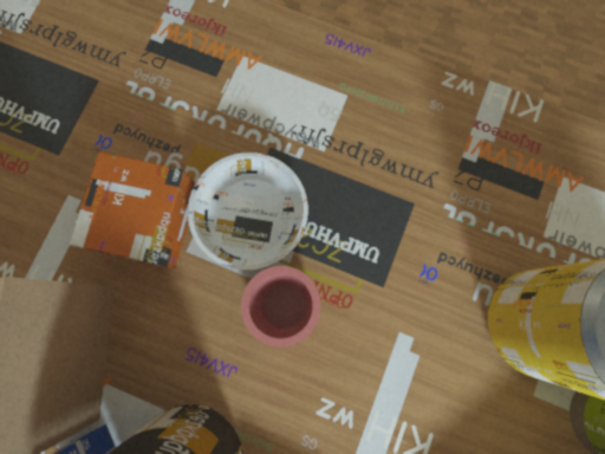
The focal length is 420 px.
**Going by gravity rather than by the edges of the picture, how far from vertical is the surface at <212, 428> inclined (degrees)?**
0

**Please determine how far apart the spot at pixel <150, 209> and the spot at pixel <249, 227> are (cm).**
6.9

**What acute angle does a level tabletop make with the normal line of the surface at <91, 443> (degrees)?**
0

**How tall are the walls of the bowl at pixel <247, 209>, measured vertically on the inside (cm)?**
2.2

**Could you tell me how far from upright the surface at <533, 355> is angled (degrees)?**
0

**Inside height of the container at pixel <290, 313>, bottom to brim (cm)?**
5.1

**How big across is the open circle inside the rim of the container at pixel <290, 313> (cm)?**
3.8

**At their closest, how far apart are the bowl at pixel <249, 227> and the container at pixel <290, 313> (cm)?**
0.6

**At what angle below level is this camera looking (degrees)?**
80

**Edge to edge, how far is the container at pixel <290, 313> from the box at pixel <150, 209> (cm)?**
6.0

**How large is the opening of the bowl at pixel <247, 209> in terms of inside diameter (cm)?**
7.6

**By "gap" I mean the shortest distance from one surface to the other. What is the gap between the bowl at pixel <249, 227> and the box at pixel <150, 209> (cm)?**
0.5

